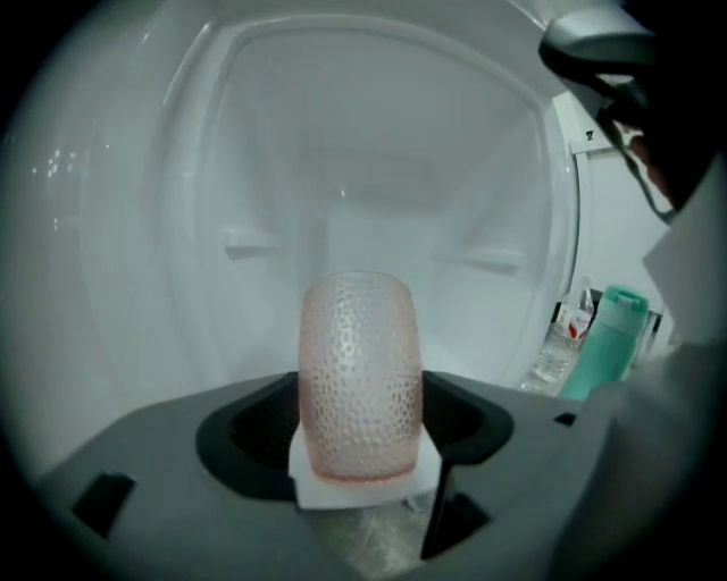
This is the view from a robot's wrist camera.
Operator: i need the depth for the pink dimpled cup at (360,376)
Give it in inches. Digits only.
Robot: 2.8
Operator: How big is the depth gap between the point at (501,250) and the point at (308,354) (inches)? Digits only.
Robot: 3.1
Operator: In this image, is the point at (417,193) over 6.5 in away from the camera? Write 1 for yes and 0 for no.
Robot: 1
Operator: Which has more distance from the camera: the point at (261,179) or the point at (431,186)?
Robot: point at (431,186)
